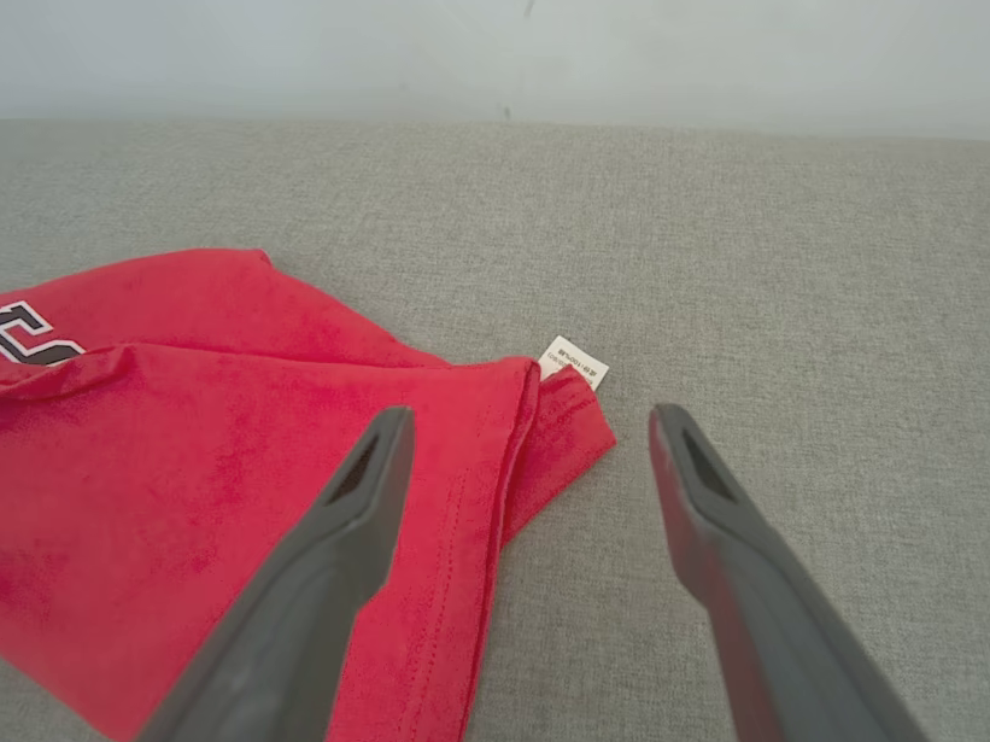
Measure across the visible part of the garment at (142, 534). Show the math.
Real span ≈ 18.0 cm
Opposite edges: (76, 710), (250, 252)
Apparent span = √((250 − 76)² + (710 − 252)²) = 490 px
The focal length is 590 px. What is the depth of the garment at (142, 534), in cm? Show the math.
Depth = focal length × real span / apparent span = 590 × 18.0 / 490 = 21.7 cm
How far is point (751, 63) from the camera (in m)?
0.45
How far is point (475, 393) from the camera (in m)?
0.21
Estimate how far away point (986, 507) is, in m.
0.21
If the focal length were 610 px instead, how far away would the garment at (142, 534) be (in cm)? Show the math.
Depth = focal length × real span / apparent span = 610 × 18.0 / 490 = 22.4 cm
